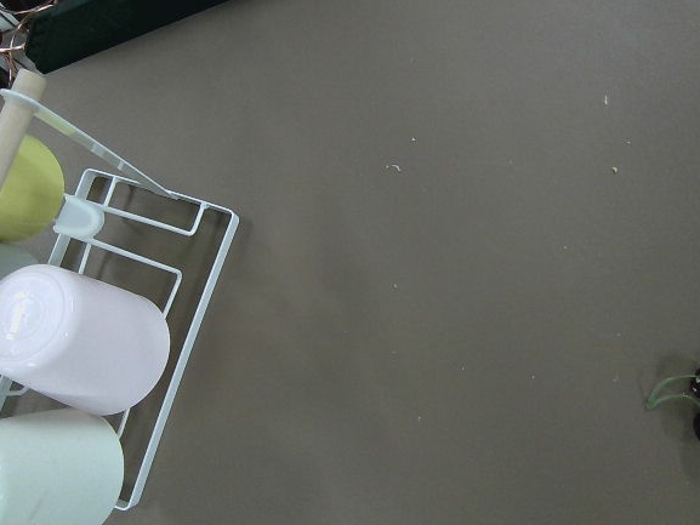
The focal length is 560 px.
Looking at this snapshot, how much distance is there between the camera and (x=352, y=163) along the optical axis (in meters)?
0.439

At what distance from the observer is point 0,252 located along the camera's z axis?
0.336 meters

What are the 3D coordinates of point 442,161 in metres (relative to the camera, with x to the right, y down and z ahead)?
(0.070, -0.077, 0.431)

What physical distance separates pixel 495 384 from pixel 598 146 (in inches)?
7.59

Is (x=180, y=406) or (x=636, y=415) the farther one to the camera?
(x=180, y=406)

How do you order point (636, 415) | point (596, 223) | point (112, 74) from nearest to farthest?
point (636, 415) → point (596, 223) → point (112, 74)

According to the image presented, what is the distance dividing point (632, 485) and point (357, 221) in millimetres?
260

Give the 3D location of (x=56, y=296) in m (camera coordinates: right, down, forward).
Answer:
(-0.143, 0.017, 0.273)

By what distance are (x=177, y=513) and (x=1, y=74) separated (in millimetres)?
435

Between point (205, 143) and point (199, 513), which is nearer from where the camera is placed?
point (199, 513)

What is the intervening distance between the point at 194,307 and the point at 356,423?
0.488 ft

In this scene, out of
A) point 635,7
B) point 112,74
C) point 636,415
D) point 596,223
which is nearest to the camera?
point 636,415

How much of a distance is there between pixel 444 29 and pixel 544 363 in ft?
0.885

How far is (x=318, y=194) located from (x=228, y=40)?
0.158m

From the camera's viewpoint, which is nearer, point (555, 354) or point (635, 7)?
point (555, 354)

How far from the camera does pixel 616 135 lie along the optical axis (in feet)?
1.383

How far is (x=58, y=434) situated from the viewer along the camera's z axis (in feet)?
0.976

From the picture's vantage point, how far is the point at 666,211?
1.336 ft

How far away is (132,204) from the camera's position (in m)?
0.450

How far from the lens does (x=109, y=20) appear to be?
0.459 meters

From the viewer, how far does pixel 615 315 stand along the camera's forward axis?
1.302ft

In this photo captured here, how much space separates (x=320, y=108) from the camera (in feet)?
1.477

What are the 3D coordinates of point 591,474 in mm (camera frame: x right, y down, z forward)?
(161, 141, 379)
